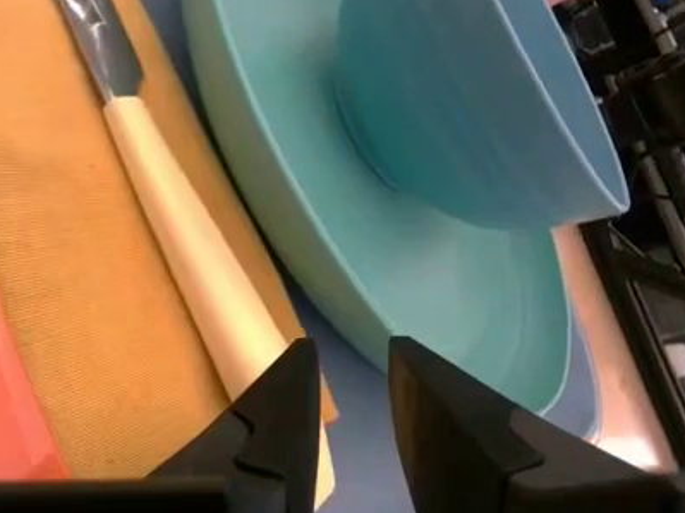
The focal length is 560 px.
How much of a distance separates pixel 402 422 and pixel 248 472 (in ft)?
0.138

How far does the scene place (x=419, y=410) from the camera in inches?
3.39

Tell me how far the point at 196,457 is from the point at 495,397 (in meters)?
0.042

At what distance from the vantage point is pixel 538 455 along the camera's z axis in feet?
0.208

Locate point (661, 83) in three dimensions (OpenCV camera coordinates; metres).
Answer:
(0.311, -0.170, 0.568)

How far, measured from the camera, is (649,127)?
580 millimetres

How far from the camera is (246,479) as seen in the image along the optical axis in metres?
0.056

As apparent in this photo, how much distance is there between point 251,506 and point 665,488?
0.093 ft

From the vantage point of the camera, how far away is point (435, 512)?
81 mm

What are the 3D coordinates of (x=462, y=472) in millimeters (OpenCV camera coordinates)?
(15, 27, 71)

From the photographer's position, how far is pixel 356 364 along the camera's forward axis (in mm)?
156

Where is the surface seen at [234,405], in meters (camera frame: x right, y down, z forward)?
(-0.015, 0.021, 0.075)

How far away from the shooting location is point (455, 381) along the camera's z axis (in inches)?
3.33

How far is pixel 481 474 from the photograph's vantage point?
2.56 inches

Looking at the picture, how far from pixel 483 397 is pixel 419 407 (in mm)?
11

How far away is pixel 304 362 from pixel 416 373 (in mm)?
18

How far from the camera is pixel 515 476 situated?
59 mm
